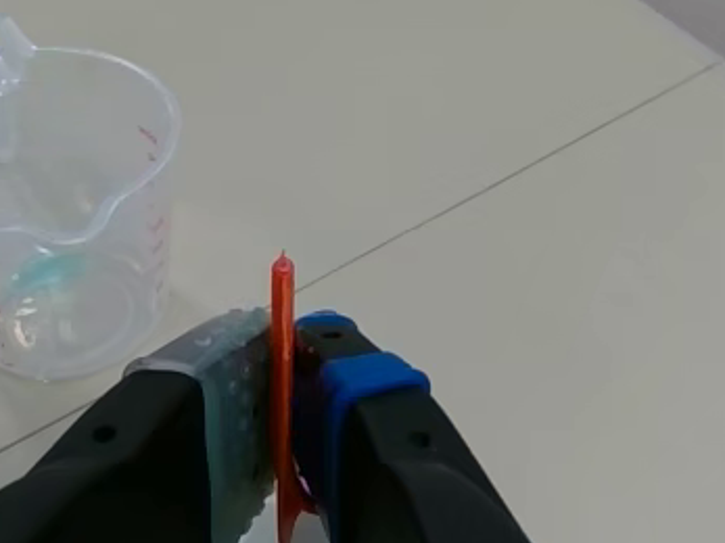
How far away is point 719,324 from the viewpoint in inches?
14.01

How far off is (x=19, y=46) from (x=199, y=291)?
11.0 cm

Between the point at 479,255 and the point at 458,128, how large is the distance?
8.1 centimetres

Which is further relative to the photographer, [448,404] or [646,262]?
[646,262]

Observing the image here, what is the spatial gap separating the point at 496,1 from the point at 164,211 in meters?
0.298

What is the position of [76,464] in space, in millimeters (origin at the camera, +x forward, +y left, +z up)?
(82, 29, -20)

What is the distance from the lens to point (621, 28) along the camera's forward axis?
48.8 cm

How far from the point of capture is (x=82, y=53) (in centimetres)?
28.4

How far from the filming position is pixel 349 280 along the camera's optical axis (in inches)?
13.55

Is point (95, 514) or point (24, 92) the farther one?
point (24, 92)

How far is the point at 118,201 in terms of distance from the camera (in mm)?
233

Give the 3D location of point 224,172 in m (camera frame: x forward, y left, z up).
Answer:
(0.374, 0.062, 0.044)

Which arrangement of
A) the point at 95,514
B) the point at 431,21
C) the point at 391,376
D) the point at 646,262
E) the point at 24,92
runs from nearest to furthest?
the point at 95,514
the point at 391,376
the point at 24,92
the point at 646,262
the point at 431,21

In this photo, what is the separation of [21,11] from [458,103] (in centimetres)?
22.7

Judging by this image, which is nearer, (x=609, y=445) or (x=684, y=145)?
(x=609, y=445)

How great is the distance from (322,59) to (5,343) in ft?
0.751

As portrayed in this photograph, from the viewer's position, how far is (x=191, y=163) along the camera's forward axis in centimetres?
37.4

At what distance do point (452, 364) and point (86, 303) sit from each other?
0.464 ft

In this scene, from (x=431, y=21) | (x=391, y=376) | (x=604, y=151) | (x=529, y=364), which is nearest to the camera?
(x=391, y=376)

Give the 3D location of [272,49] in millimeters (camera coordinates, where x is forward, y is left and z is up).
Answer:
(432, 47, 115)

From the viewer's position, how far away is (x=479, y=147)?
407 mm

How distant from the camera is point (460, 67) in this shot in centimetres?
44.3

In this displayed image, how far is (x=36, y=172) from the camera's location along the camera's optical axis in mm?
312
